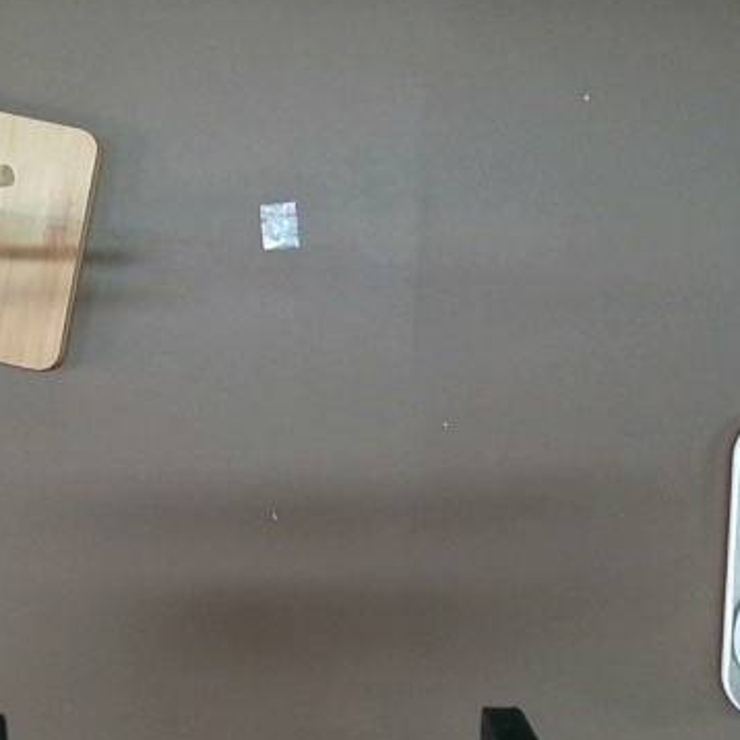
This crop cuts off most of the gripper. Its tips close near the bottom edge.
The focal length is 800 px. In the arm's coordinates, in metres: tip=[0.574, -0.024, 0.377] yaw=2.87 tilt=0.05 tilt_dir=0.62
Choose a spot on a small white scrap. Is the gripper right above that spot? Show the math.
Small white scrap: pixel (278, 228)
Going straight down, the gripper lands at: (301, 448)
Error right in the picture: about -0.013 m
Error up in the picture: about 0.147 m
Picture right, in the arm's axes = (cos(yaw), sin(yaw)) = (cos(2.87), sin(2.87)) = (-0.963, 0.268)
Picture up, in the arm's axes = (-sin(yaw), cos(yaw)) = (-0.268, -0.963)
Move = error right * picture right + error up * picture up = -0.013 * (-0.963, 0.268) + 0.147 * (-0.268, -0.963) = (-0.027, -0.145) m
Goal = tip + move = (0.574, -0.024) + (-0.027, -0.145) = (0.547, -0.169) m
Distance to move = sqrt((-0.027)^2 + (-0.145)^2) = 0.147 m
Lined up (within 0.02 m)? 0.147 >= 0.02, so no
